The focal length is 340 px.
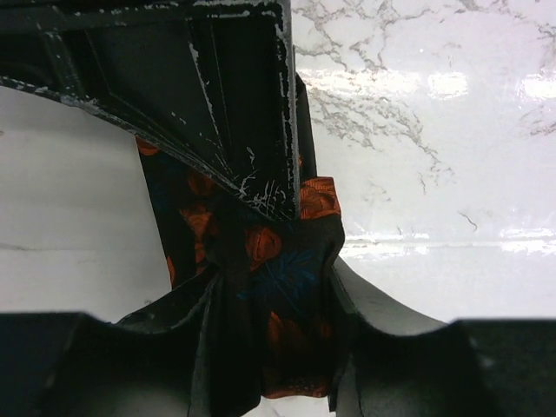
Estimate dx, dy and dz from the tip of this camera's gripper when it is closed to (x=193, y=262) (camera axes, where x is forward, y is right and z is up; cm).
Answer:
(0.2, -3.8, -0.5)

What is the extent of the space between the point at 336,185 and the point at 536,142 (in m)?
0.100

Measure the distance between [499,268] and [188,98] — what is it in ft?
0.565

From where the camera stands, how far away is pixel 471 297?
0.583 feet

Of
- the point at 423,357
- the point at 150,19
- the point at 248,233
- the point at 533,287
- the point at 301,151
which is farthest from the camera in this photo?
the point at 533,287

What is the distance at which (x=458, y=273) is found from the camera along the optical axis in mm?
174

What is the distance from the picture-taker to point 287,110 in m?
0.090

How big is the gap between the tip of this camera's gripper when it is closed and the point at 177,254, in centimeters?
4.6

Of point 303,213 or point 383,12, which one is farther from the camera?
point 383,12

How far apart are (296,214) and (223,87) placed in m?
0.050

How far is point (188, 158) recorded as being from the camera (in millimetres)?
104

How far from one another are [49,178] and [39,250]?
3.5 centimetres

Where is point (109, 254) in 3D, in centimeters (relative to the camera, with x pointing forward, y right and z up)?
(16.0, -8.1, -2.1)

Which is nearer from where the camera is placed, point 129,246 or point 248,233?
point 248,233

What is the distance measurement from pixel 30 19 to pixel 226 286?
0.267 feet

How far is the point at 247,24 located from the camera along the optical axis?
7.5 centimetres

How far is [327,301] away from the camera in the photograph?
0.352 ft

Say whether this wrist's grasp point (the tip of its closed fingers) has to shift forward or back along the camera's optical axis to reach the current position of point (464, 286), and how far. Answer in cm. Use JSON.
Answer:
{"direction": "forward", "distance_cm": 2.7}

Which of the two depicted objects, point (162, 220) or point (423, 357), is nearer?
point (423, 357)

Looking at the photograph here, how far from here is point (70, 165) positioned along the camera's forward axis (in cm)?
15.1

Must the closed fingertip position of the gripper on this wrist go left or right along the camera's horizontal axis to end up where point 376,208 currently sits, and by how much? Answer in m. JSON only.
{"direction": "right", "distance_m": 0.047}

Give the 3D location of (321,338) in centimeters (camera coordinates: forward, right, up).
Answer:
(10.8, 1.2, -4.1)

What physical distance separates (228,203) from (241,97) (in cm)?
5.0

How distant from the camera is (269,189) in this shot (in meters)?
0.112

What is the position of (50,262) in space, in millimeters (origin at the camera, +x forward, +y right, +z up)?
(158, -109, -25)

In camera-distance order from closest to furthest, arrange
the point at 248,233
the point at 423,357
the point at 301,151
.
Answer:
1. the point at 423,357
2. the point at 248,233
3. the point at 301,151

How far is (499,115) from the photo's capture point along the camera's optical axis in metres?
0.161
